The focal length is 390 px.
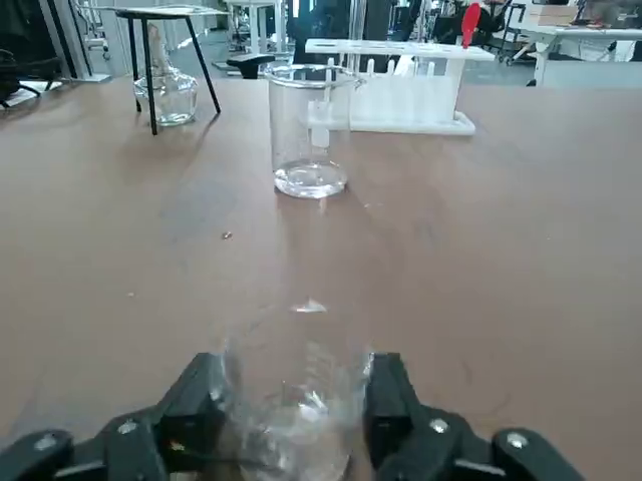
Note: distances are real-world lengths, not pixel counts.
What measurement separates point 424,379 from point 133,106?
575 mm

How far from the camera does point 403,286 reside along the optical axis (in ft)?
0.821

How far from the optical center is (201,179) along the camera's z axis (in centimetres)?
37.1

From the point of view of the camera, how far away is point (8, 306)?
0.224m

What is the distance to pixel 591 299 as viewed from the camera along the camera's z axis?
0.802ft

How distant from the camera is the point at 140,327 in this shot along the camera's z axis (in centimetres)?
21.4

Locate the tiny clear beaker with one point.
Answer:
(296, 401)

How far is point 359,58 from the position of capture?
464 millimetres

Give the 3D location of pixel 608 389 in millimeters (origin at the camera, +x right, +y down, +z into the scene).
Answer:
(140, 71, 189)

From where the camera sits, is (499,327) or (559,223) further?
(559,223)

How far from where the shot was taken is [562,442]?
0.545 ft

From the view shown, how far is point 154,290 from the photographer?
239mm

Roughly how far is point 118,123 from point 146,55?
0.111 metres

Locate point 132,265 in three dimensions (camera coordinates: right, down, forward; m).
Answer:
(-0.129, 0.014, 0.260)

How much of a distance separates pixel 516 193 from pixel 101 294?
0.353 metres

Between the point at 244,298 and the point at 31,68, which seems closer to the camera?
the point at 244,298

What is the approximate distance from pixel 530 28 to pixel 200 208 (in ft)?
8.183

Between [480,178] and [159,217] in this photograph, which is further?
[480,178]
